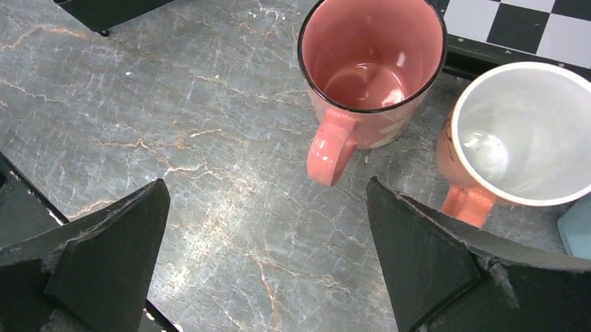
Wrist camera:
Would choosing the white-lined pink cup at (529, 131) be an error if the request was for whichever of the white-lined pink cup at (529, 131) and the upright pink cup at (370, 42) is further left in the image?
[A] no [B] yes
B
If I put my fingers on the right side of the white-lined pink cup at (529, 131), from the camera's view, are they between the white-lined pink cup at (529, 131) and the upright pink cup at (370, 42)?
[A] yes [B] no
B
